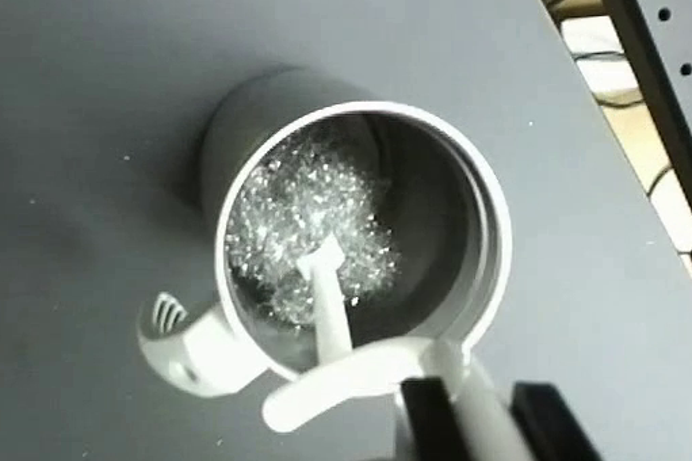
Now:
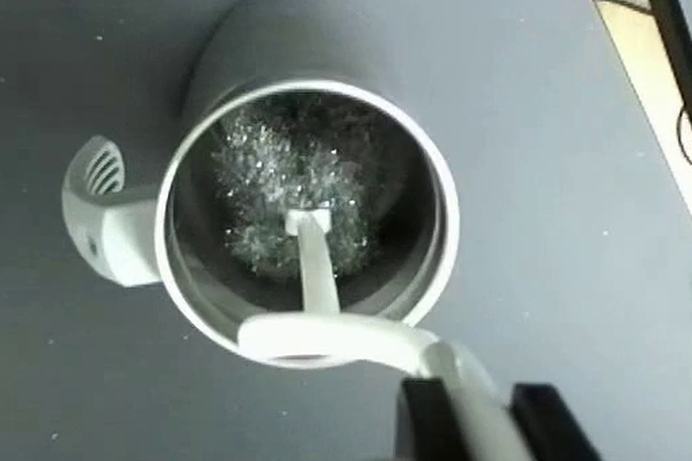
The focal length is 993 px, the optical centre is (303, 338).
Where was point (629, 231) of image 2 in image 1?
[644, 316]
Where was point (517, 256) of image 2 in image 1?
[539, 346]
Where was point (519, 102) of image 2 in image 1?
[532, 199]
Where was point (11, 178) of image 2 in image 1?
[43, 295]
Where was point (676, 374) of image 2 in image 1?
out of view
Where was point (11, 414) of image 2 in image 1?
out of view
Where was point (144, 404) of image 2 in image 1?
out of view
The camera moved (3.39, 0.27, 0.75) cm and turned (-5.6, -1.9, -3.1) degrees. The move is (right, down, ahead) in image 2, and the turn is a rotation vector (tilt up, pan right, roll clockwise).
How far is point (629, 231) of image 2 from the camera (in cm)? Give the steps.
Same point in image 1: (644, 316)
Lens distortion: small
With the camera's turn undone = (644, 316) rotated by (5.6, 1.9, 3.1) degrees = (687, 237)
Shift in x = 687 - 629 = 58 px
Pixels from centre = 687 - 303 = 384 px
Depth = (focal length * move right - pixels from centre * move ahead) / shift = (993 * 3.39 - 384 * 0.75) / 58 = (3366.27 - 288) / 58 = 3078.27 / 58 = 53.1 cm
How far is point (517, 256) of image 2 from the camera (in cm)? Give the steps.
Same point in image 1: (539, 346)
Lens distortion: small
With the camera's turn undone = (539, 346) rotated by (5.6, 1.9, 3.1) degrees = (577, 262)
Shift in x = 577 - 517 = 60 px
Pixels from centre = 577 - 303 = 274 px
Depth = (focal length * move right - pixels from centre * move ahead) / shift = (993 * 3.39 - 274 * 0.75) / 60 = (3366.27 - 205.5) / 60 = 3160.77 / 60 = 52.7 cm
